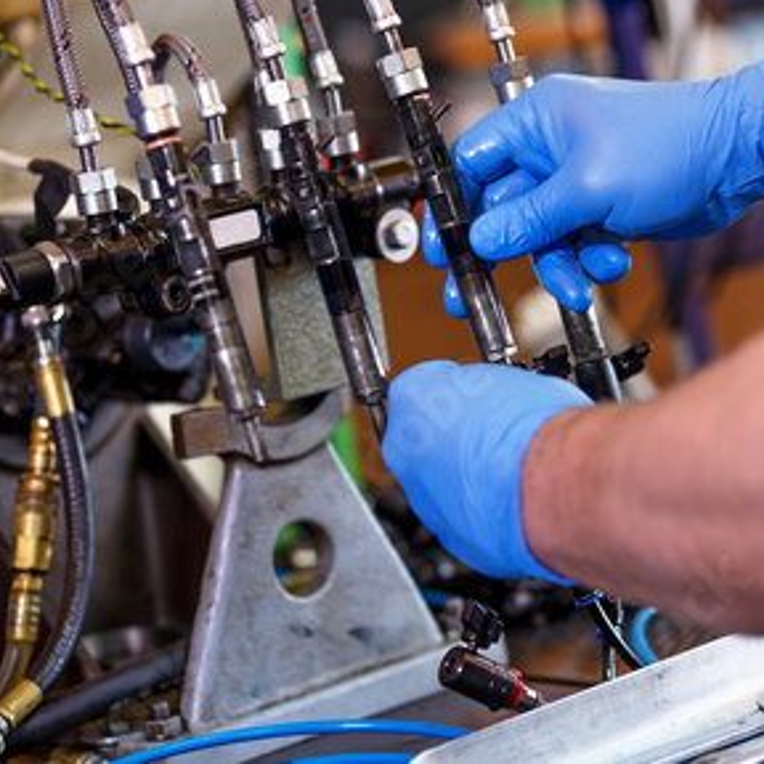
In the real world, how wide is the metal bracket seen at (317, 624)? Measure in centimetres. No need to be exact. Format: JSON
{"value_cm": 16}
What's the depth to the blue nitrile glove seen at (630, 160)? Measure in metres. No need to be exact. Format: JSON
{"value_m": 1.11}
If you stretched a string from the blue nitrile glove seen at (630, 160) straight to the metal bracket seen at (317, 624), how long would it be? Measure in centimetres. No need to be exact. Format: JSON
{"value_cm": 30}
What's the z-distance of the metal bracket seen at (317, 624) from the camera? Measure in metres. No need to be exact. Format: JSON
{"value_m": 1.15}
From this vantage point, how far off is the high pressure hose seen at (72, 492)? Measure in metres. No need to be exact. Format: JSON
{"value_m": 1.11}
